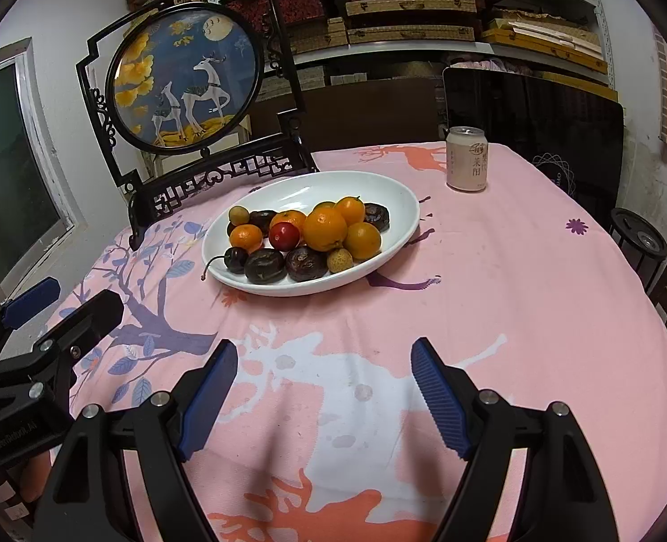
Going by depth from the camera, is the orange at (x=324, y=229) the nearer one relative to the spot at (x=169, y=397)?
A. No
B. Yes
A.
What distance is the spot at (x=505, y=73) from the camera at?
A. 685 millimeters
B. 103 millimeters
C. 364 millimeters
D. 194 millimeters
A.
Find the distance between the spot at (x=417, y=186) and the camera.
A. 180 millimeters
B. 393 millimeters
B.
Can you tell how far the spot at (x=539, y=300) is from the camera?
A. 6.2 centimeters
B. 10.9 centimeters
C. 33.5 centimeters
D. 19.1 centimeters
D.
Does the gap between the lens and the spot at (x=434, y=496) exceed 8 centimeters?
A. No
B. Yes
B.
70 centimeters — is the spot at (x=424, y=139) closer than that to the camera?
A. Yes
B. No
B.
